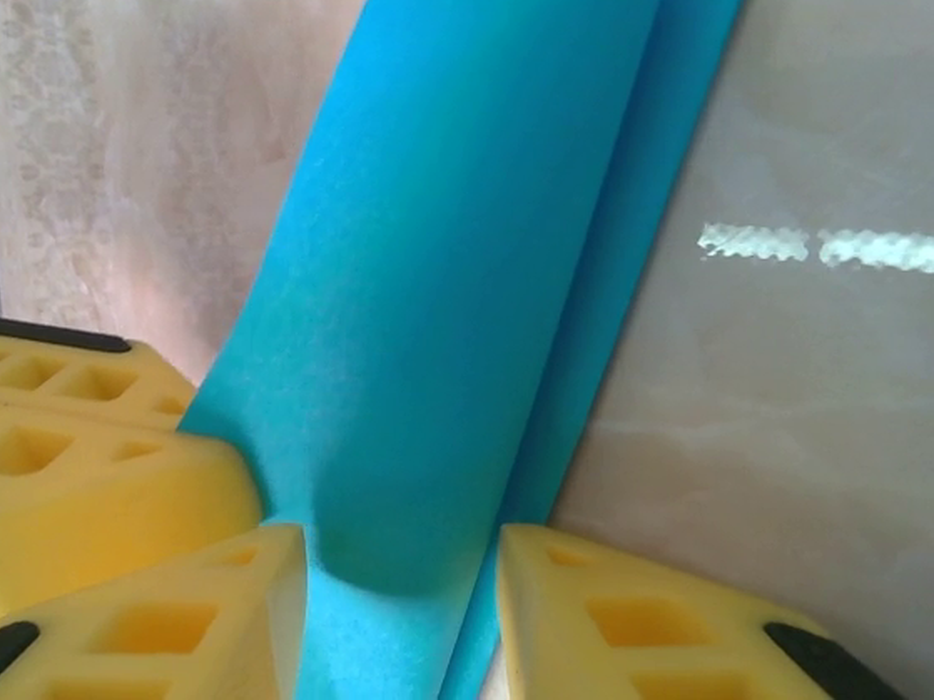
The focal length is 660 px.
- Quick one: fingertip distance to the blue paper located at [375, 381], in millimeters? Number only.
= 29
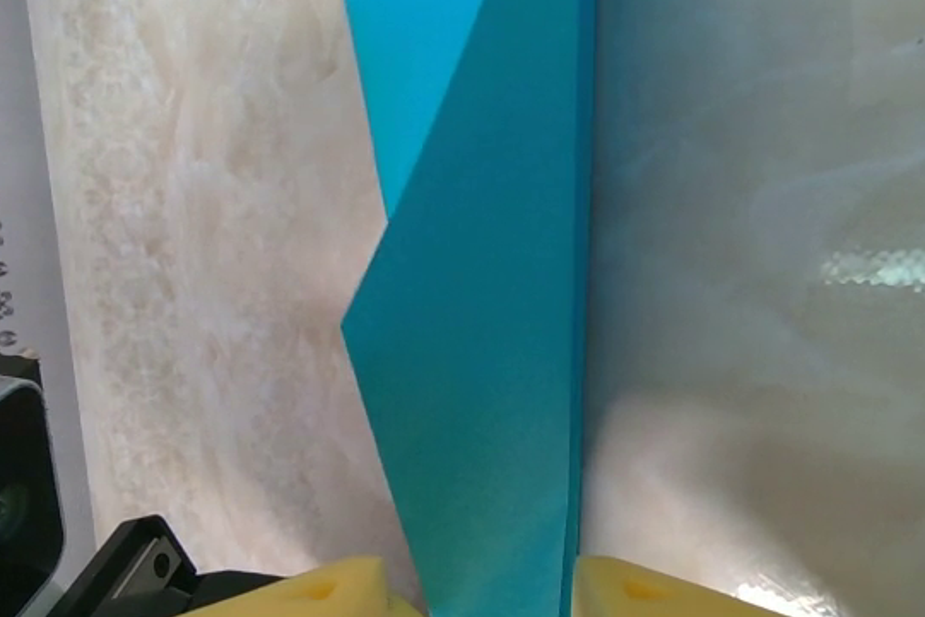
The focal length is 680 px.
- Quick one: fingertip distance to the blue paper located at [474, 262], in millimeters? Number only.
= 48
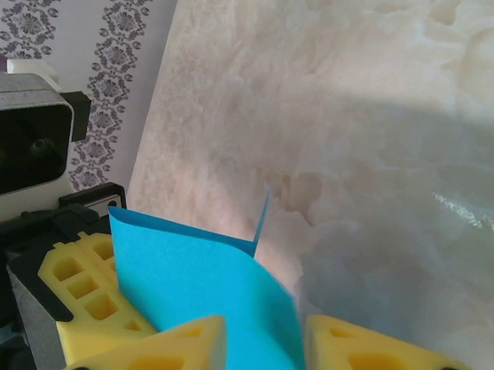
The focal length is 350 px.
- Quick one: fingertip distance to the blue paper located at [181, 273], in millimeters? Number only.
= 36
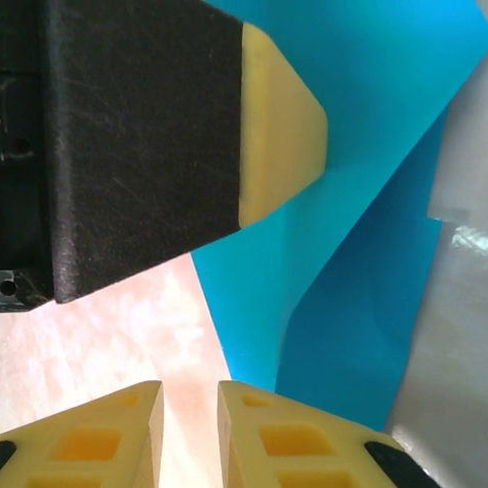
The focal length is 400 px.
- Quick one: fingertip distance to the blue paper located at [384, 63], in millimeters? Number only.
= 94
